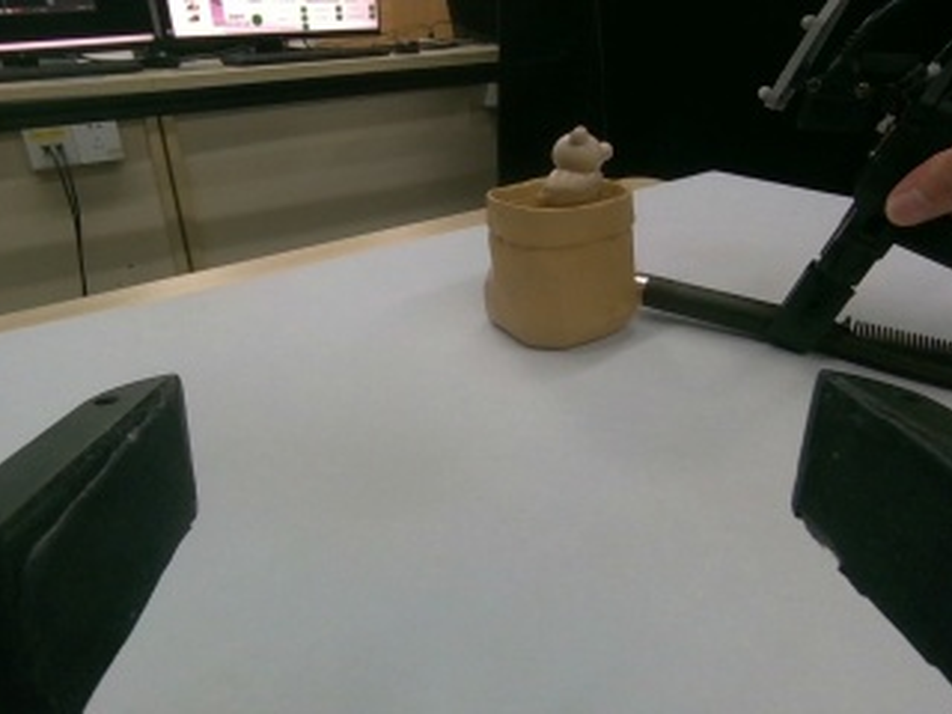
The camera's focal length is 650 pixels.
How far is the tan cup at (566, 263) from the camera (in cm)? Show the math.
True span: about 7.3 cm
Edge pixels: (492, 263), (632, 263)
Span in pixels = 632 - 492 = 140 px
Depth = focal length * true span / span in pixels = 650 * 7.3 / 140 = 33.9 cm
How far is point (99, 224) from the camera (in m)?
1.363
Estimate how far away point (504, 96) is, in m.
1.421
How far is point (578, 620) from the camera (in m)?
0.191
